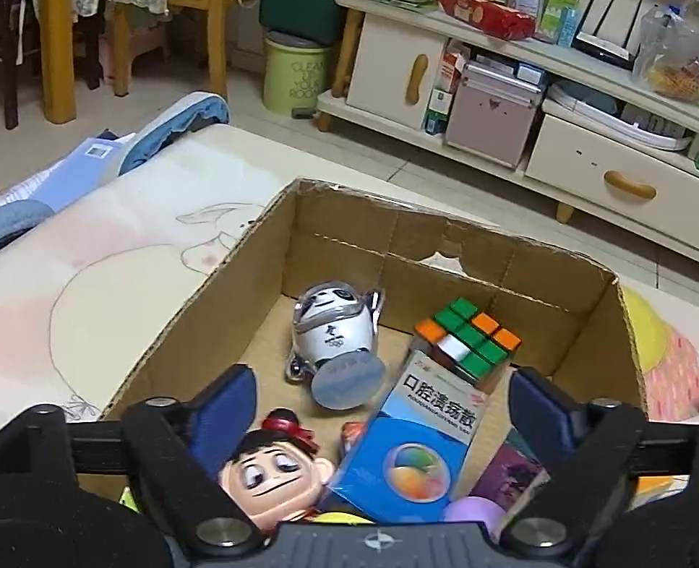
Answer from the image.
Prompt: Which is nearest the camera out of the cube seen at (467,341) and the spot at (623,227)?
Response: cube seen at (467,341)

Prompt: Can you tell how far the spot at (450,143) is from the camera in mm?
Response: 1266

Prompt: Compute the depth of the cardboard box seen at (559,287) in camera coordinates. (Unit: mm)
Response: 288

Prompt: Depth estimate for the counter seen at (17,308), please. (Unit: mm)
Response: 309

